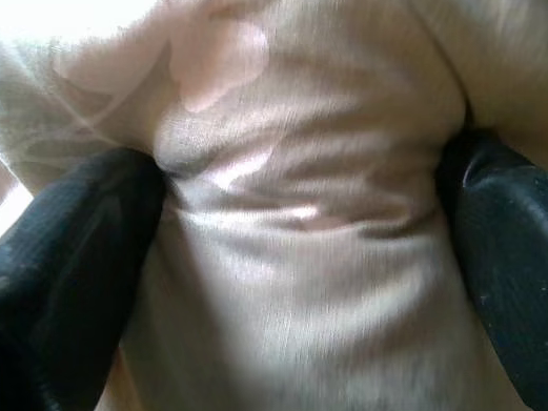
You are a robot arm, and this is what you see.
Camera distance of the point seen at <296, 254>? about 7.3 cm
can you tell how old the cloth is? No, the photo doesn't show how old it is.
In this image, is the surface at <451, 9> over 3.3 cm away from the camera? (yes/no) yes
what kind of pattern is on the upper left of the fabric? It has pale curved shapes and lines that look like a leaf or floral print.
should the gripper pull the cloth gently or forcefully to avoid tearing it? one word Gently
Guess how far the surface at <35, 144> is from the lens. about 8.3 cm
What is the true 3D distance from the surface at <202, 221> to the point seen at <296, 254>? about 2.0 cm
